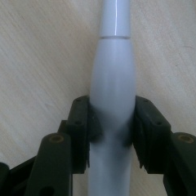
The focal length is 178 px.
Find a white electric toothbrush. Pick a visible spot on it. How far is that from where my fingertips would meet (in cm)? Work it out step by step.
Where the fingertips would meet: at (107, 108), depth ≈ 11.2 cm
White electric toothbrush: at (113, 78), depth ≈ 8.0 cm
Ahead = object depth - fingertip depth = 8.0 - 11.2 = -3.2 cm
Right of the fingertips ≈ 0.0 cm
Down from the fingertips ≈ -1.6 cm
Straight-line distance = √(ahead² + right² + down²) = √((-3.2)² + 0.0² + (-1.6)²) = 3.6 cm
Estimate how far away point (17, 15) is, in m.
0.10
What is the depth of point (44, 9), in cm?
10.3
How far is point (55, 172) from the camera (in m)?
0.05
